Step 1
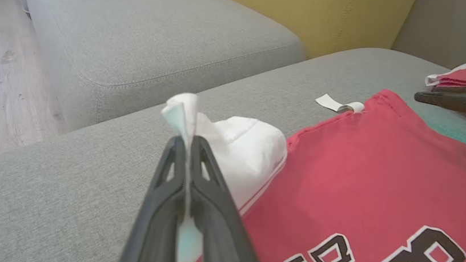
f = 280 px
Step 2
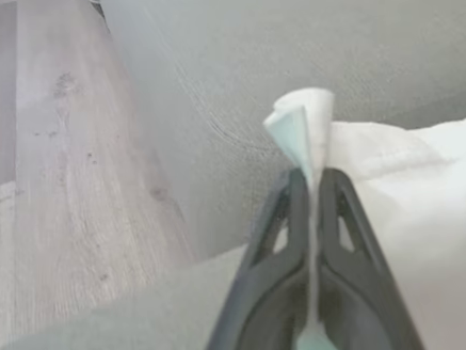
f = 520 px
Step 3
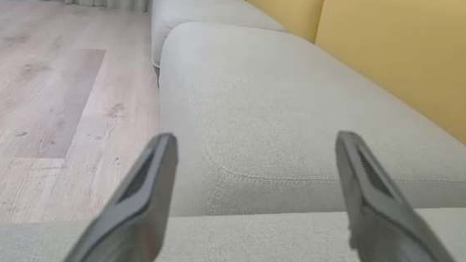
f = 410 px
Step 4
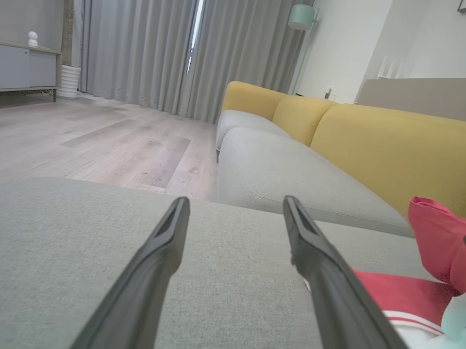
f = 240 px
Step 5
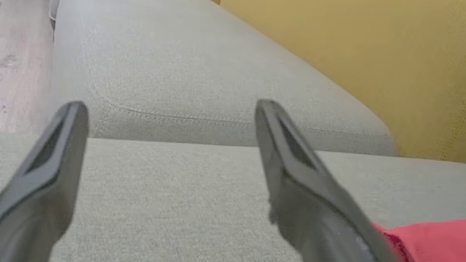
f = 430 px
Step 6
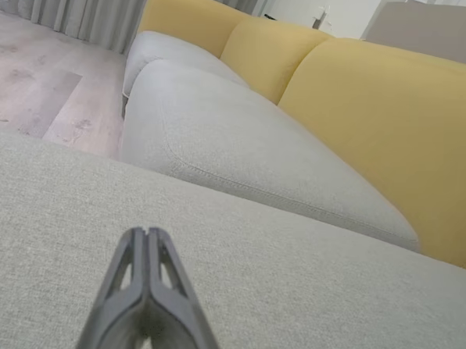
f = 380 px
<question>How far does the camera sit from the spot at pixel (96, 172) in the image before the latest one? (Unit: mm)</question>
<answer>~340 millimetres</answer>
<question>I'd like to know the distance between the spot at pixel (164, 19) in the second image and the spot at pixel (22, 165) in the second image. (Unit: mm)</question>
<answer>~553 millimetres</answer>
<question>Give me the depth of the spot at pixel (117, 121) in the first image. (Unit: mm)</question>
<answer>~337 millimetres</answer>
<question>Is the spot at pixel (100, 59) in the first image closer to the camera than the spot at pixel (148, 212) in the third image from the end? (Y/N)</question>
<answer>N</answer>
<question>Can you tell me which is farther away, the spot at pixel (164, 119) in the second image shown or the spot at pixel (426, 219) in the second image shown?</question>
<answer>the spot at pixel (164, 119) in the second image shown</answer>
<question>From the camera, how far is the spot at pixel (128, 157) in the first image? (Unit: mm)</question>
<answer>~276 millimetres</answer>
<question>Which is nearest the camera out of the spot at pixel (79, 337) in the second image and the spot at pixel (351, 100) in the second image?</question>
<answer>the spot at pixel (79, 337) in the second image</answer>
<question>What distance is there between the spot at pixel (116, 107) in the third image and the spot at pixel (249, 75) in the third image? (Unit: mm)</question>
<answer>~802 millimetres</answer>
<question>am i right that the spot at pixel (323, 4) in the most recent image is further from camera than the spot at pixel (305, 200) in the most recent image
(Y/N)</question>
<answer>Y</answer>
